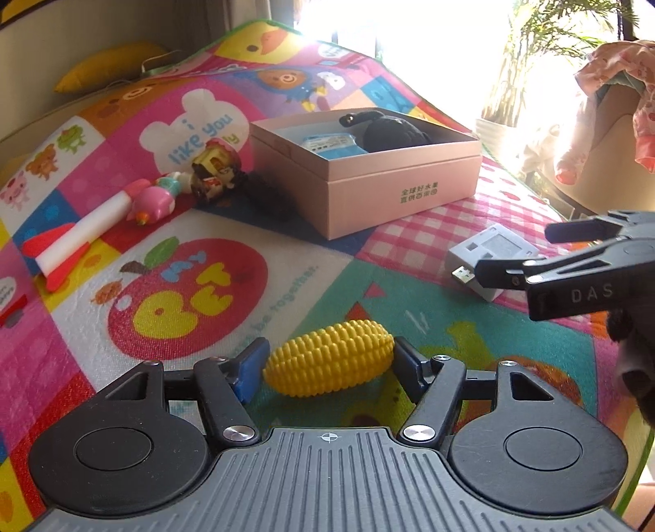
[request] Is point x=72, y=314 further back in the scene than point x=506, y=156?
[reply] No
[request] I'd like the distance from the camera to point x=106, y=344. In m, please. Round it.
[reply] It's about 0.16 m away.
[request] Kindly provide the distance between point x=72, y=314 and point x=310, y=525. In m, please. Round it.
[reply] My estimate is 0.25 m.
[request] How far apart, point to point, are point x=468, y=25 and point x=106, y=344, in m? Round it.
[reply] It comes to 2.30 m.
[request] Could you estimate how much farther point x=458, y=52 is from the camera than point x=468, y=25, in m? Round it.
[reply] It's 0.32 m deeper.
